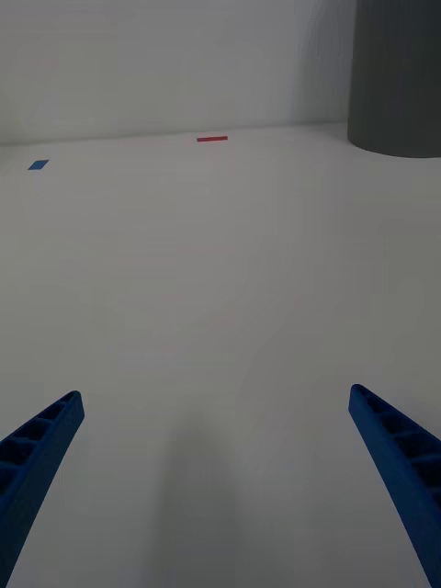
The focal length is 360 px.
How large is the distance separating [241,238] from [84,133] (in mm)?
387

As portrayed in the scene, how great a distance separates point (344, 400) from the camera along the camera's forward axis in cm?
19.2

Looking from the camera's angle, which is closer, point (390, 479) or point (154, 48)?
point (390, 479)

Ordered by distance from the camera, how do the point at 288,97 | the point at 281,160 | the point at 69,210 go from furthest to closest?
the point at 288,97, the point at 281,160, the point at 69,210

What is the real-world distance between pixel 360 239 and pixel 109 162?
350mm

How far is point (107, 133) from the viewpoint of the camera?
559mm

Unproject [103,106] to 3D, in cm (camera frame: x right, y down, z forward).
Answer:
(-17.3, -28.3, 53.4)

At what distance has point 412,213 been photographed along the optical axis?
33.6cm

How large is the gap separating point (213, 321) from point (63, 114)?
1.556 feet

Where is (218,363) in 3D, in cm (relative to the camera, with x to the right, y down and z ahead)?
(-0.1, 4.0, 21.6)

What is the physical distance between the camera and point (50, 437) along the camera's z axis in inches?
4.12

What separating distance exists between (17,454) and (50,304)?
7.15 inches

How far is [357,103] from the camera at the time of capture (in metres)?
0.462

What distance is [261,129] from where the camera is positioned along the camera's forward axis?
56.1cm

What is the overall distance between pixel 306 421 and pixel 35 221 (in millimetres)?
326

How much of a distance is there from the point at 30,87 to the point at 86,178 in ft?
0.655

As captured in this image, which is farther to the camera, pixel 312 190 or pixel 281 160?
pixel 281 160

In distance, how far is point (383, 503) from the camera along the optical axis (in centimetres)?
15.3

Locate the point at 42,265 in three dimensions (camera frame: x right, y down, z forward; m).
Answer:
(-0.151, -0.026, 0.307)

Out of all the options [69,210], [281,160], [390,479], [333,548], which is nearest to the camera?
[390,479]

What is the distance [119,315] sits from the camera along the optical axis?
0.829ft

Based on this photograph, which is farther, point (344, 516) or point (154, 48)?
point (154, 48)

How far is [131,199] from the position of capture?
15.47 inches
